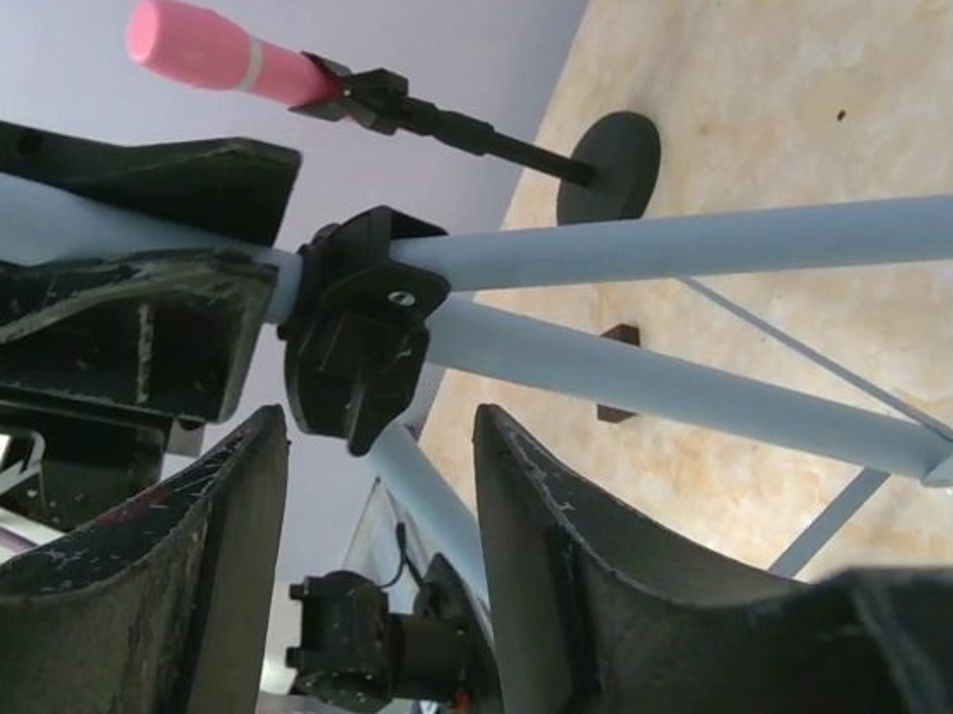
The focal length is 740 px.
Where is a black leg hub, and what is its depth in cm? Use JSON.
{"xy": [356, 328], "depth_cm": 16.3}
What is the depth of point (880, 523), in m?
0.308
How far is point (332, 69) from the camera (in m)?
0.477
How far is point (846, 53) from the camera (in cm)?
38.2
